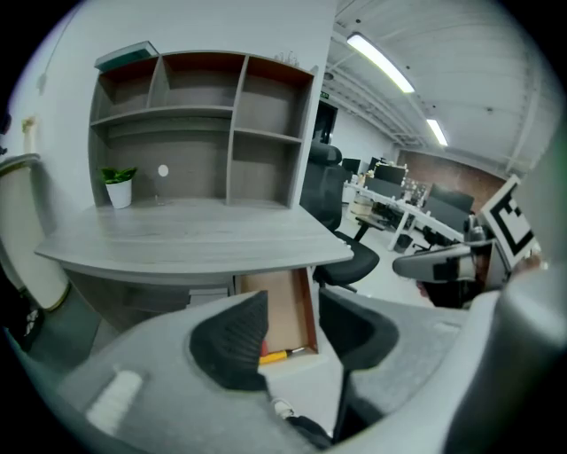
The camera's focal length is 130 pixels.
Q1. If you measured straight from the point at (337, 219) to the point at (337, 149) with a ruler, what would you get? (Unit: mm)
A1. roughly 618 millimeters

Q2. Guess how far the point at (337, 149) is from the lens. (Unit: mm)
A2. roughly 1029 millimeters

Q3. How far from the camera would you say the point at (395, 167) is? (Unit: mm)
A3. roughly 1883 millimeters

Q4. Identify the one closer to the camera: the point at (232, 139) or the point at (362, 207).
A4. the point at (232, 139)

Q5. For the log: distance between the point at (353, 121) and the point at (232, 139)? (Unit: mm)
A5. roughly 4303 millimeters

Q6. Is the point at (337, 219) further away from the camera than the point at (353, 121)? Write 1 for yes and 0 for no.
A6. 0

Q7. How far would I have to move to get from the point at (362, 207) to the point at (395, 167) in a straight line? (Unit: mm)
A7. roughly 1107 millimeters

